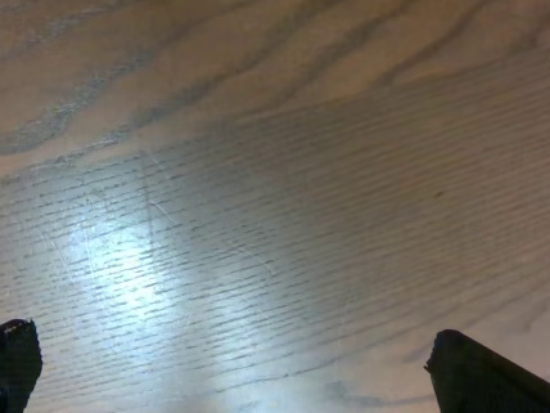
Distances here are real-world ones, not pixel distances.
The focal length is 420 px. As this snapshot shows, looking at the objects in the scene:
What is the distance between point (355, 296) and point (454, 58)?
0.14m

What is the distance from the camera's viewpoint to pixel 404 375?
285 millimetres

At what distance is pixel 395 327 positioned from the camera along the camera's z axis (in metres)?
0.27

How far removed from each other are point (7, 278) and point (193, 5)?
166mm

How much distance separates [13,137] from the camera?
0.18 meters

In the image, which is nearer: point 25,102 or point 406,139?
point 25,102

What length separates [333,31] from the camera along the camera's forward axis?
0.614ft

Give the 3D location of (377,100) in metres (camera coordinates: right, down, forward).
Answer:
(0.048, -0.050, 0.204)

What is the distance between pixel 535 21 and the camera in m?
0.20

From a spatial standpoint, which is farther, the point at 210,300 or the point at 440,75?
the point at 210,300

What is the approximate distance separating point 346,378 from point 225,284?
0.363 ft

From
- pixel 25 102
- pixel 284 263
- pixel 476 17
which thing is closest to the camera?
pixel 25 102

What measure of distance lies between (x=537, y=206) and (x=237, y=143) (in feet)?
0.56

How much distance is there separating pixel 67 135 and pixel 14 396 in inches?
5.14

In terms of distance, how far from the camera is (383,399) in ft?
0.96

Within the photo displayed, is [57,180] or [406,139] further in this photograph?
[406,139]

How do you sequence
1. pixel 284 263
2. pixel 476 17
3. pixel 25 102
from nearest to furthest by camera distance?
pixel 25 102 → pixel 476 17 → pixel 284 263

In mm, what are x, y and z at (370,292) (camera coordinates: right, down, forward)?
(55, 50, 251)

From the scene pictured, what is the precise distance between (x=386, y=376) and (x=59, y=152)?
0.792 ft

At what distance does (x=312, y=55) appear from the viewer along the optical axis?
19.0cm

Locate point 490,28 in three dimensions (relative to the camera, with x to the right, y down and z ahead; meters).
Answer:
(0.097, -0.081, 0.200)

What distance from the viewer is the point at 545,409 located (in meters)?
0.07

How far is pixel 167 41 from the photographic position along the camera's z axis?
0.17m
